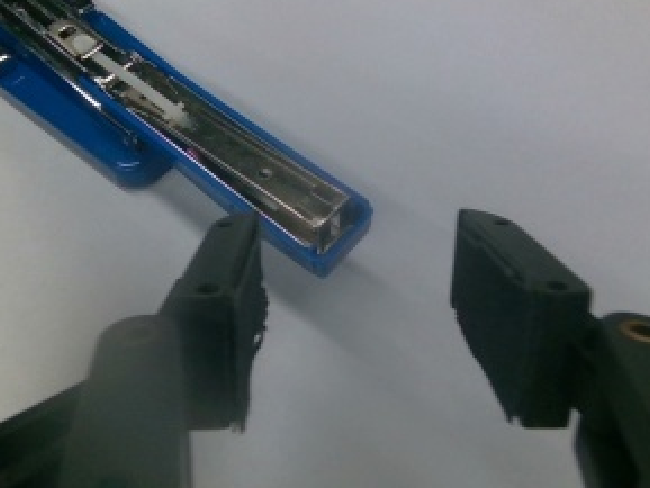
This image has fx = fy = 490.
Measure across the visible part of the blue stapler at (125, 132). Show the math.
Real size ≈ 4.7 cm
Edge pixels: (99, 169), (173, 67)
Apparent size = sqrt((173 - 99)^2 + (169 - 67)^2) = 126 px
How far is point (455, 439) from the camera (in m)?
0.136
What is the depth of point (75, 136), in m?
0.185
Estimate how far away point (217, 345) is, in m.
0.072
